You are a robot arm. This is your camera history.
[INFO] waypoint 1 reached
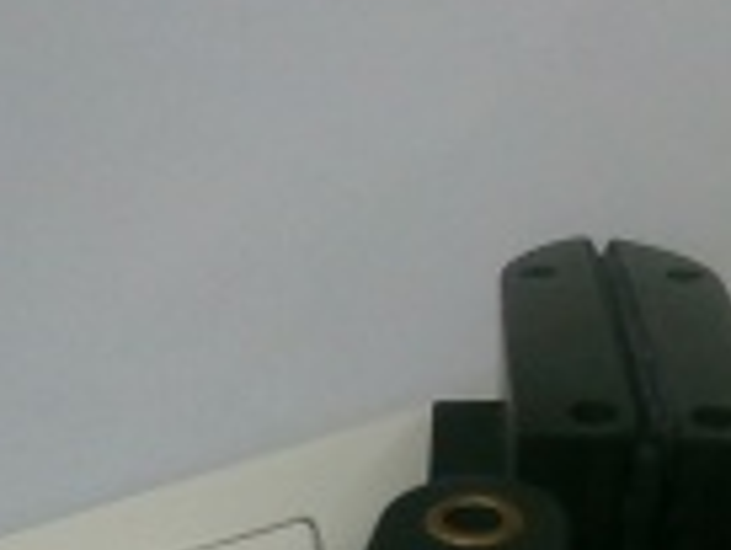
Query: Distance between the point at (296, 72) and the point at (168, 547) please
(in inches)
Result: approx 3.4 inches
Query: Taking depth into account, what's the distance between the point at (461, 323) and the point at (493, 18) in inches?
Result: It comes to 2.1 inches.
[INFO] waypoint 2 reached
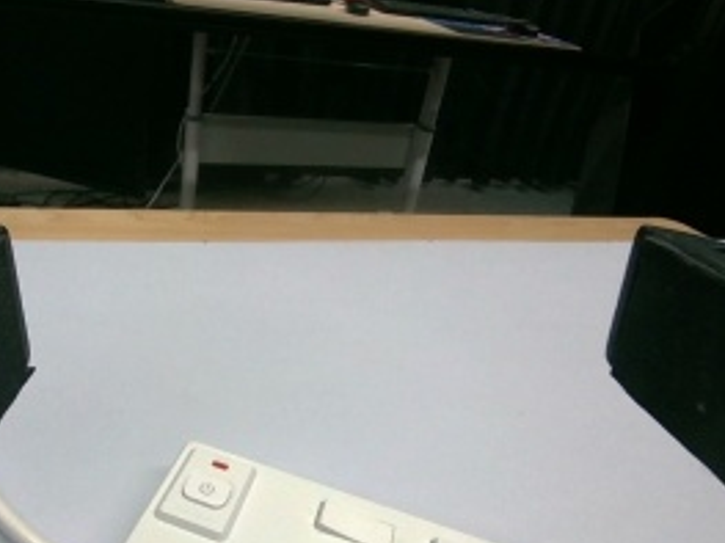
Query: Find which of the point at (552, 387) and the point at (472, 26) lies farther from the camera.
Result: My answer is the point at (472, 26).
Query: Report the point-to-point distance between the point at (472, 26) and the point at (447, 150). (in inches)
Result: It comes to 45.8 inches.
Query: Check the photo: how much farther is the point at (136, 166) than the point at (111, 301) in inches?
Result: Around 63.3 inches, I think.
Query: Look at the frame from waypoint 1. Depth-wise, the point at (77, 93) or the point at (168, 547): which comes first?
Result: The point at (168, 547) is nearer.
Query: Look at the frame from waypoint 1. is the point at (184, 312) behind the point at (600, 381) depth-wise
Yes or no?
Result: yes
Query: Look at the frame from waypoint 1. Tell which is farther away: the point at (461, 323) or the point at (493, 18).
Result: The point at (493, 18), it's more distant.
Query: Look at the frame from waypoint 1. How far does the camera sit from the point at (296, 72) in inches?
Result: Maybe 7.2 inches.
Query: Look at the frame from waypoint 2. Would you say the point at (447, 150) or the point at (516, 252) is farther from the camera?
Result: The point at (447, 150) is further away.
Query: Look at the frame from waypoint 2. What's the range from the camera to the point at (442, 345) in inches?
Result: Close to 16.2 inches.
